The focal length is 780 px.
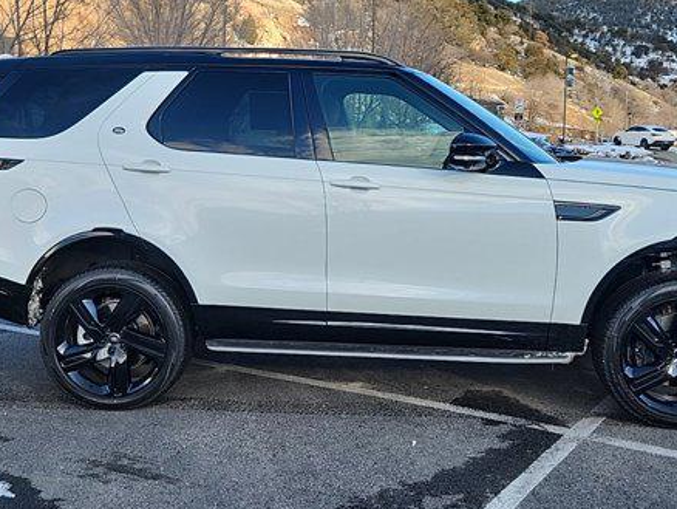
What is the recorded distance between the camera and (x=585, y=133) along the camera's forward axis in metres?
63.9

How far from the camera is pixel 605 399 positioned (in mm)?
4719

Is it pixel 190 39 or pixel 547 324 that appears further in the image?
pixel 190 39

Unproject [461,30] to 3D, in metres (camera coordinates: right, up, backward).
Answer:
(9.14, 16.65, -57.45)

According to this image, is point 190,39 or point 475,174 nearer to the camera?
point 475,174

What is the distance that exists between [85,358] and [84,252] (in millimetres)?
589

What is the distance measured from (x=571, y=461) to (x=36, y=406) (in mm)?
2956

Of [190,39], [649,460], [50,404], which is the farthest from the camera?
[190,39]

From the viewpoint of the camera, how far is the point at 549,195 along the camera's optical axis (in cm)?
404

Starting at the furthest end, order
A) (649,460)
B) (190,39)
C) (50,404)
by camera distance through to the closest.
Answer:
1. (190,39)
2. (50,404)
3. (649,460)

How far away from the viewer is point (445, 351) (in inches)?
169

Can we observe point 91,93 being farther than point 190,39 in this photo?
No

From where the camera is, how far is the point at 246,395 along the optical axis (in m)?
4.78

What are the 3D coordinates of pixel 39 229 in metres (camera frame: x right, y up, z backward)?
(-1.65, 0.14, -4.36)

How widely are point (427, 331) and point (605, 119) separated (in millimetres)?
75734

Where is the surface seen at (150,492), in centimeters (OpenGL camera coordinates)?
(-83, -105, -353)

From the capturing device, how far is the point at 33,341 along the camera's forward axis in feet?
19.1

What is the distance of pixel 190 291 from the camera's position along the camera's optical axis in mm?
4326

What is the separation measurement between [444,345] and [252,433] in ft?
3.67

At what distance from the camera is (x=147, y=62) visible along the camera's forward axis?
4.43 m

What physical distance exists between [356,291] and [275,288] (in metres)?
0.43

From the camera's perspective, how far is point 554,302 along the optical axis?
411cm

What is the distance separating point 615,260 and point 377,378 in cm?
174
